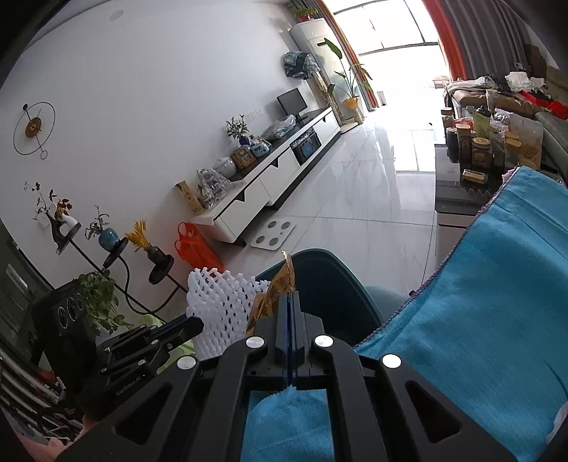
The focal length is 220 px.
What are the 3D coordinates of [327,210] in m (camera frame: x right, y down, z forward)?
(0.295, -0.254, 1.526)

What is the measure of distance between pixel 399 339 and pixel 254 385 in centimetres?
10.5

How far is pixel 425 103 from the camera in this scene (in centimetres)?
223.6

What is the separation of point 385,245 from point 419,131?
5.520 feet

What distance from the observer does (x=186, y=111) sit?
1435mm

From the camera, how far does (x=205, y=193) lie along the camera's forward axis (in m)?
1.55

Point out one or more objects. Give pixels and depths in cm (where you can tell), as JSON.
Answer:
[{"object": "foam net", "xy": [224, 306]}, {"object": "gold wrapper", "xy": [279, 288]}, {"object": "teal bin", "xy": [334, 284], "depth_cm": 28.5}]

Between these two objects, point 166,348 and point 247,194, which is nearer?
point 166,348

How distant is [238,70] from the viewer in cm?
168.3

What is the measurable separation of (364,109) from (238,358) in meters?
3.51

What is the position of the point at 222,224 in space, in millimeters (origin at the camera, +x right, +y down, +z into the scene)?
(-452, -148, 1483)

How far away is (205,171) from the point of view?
156.7 cm

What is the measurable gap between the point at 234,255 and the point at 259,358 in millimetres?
1614

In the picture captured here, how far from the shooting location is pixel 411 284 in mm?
854

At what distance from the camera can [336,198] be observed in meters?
1.59

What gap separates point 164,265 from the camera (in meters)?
1.28

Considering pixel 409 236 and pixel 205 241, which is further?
pixel 205 241

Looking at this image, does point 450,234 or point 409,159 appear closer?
point 450,234
